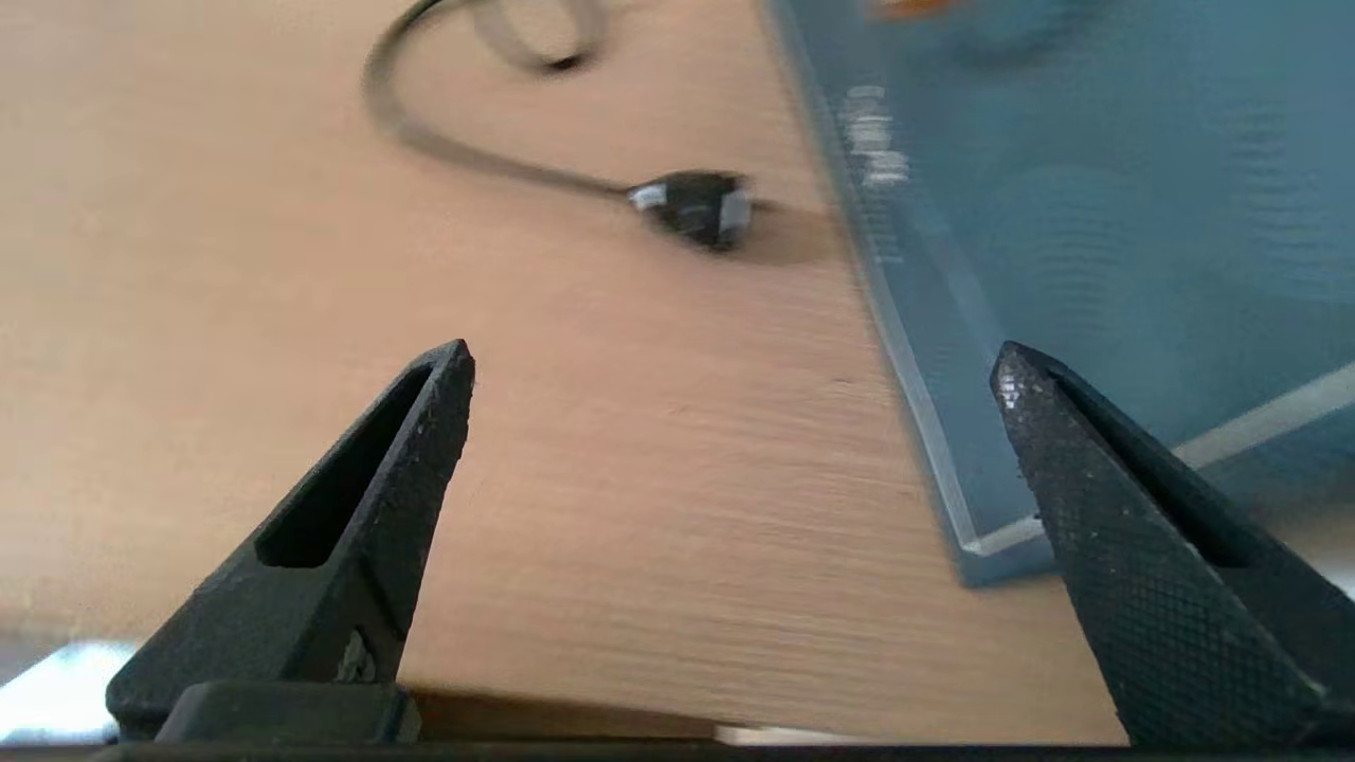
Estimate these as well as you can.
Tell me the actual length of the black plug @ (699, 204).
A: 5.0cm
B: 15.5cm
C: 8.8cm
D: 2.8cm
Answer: A
